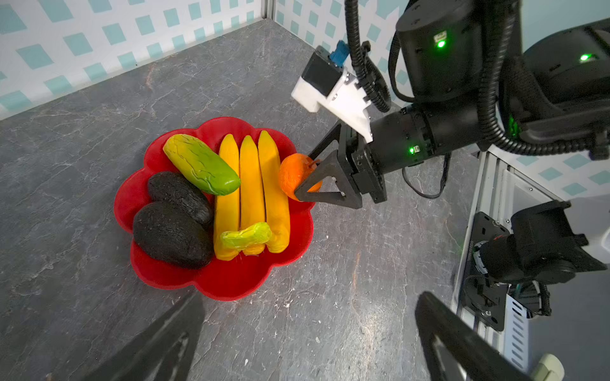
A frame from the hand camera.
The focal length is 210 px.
How wide is the green fruit seen at (x=201, y=163), so I know how far to open the claw?
0.046 m.
Can you tell how far the green fruit seen at (x=201, y=163) is from the camera?
0.272 m.
What distance is the red bowl seen at (x=228, y=284) from the camera at?
0.248 m.
